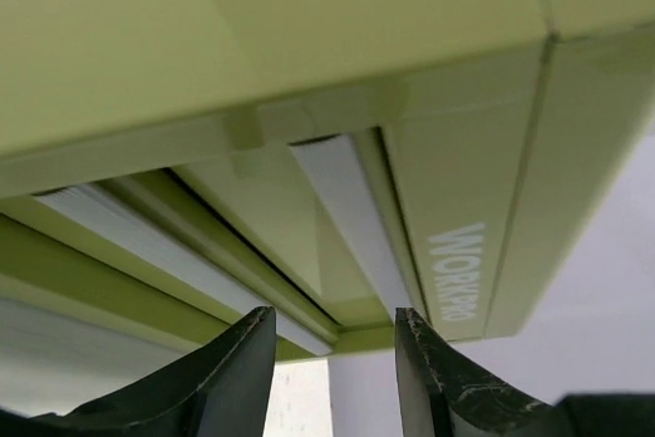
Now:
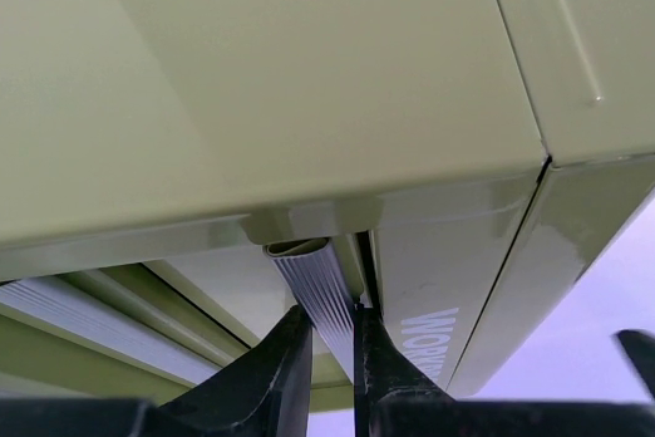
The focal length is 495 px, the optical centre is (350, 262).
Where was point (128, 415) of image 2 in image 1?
on the gripper
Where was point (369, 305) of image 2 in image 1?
moved
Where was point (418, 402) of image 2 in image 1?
on the gripper
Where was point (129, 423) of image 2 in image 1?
on the gripper
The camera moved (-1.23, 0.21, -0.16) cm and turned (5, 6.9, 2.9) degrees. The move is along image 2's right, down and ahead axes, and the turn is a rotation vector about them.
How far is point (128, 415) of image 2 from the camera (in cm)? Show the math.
Match in image 1: it moves with the camera, so can't triangulate
Estimated depth ~ 3.7 cm
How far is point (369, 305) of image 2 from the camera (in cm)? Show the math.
Match in image 1: it moved, so can't triangulate
Estimated depth ~ 14.0 cm
